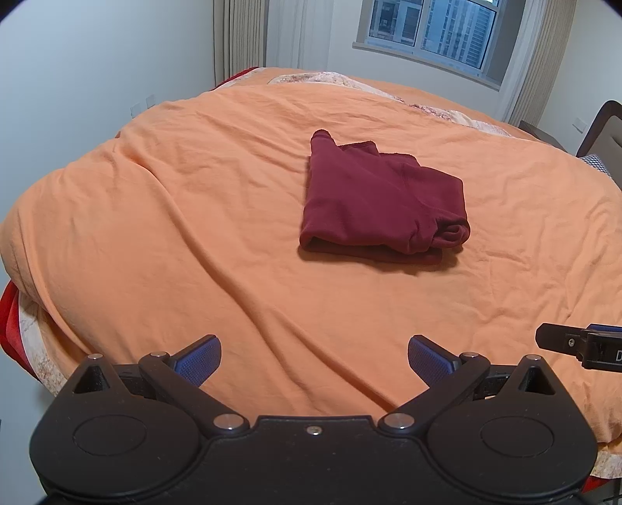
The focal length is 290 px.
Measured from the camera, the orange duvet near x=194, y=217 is 41.2 centimetres away.
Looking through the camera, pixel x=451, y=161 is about 59.4 centimetres away.
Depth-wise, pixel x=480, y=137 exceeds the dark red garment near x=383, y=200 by 33.5 centimetres.
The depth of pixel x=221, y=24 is 185.7 centimetres.
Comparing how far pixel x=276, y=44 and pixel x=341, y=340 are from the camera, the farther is pixel x=276, y=44.
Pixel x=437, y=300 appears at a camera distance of 35.0 centimetres.
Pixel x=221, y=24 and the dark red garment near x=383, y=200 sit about 272.5 centimetres from each other.
